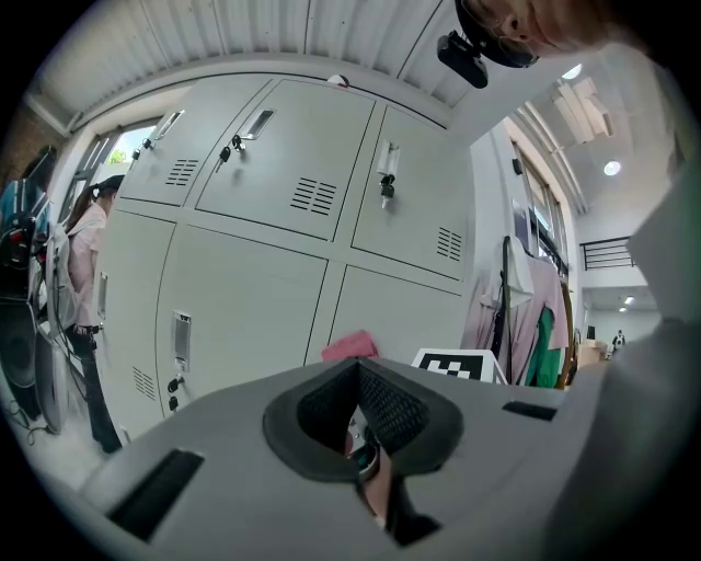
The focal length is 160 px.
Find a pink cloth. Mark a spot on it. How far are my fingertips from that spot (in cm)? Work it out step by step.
Where the fingertips would meet: at (364, 353), depth ≈ 11.0 cm
Pink cloth: at (358, 343), depth ≈ 23.5 cm
Ahead = object depth - fingertip depth = 23.5 - 11.0 = 12.5 cm
Right of the fingertips ≈ 0.0 cm
Down from the fingertips ≈ 4.5 cm
Total distance = √(ahead² + right² + down²) = √(12.5² + 0.0² + 4.5²) = 13.3 cm
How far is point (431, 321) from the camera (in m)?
0.305
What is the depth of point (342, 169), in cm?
27.9
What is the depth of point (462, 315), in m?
0.326
